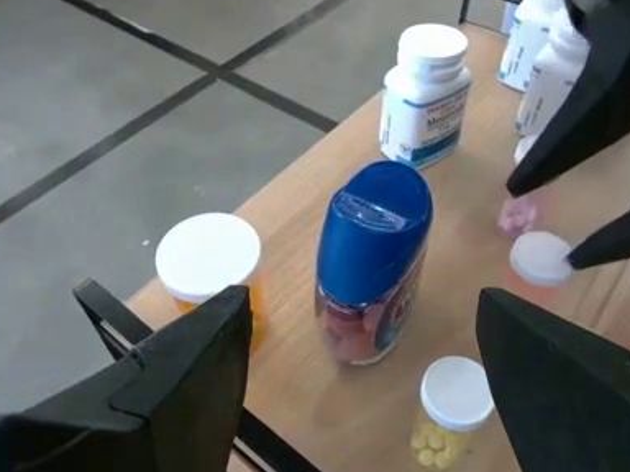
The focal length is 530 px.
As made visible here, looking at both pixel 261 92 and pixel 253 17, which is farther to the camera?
pixel 253 17

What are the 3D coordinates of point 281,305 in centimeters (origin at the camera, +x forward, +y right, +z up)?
(28.9, -1.8, -3.7)

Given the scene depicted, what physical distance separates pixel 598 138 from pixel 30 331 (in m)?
1.48

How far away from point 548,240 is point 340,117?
176.7 cm

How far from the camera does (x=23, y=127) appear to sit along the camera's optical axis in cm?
195.4

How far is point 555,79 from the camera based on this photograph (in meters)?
0.33

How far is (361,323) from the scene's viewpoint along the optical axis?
224 mm

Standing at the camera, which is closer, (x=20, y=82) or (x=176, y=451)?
(x=176, y=451)

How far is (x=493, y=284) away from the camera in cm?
29.4

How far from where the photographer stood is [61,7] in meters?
2.54

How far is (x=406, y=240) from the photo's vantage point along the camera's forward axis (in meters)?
0.21

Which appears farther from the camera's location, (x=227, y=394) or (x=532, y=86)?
(x=532, y=86)

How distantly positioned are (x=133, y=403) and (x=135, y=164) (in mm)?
1863

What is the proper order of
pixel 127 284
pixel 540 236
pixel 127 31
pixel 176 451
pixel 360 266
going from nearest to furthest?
1. pixel 176 451
2. pixel 360 266
3. pixel 540 236
4. pixel 127 284
5. pixel 127 31

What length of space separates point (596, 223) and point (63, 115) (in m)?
2.06

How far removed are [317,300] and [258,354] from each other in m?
0.06

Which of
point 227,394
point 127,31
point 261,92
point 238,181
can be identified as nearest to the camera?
point 227,394

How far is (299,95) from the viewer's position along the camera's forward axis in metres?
2.04

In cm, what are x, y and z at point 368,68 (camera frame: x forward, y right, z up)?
(215.6, 22.0, 69.0)

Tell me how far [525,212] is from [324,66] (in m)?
2.00

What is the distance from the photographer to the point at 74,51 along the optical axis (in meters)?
2.29

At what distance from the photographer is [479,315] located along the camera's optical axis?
0.11 meters

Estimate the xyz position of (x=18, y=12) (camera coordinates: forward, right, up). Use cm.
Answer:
(252.2, -141.5, 107.2)
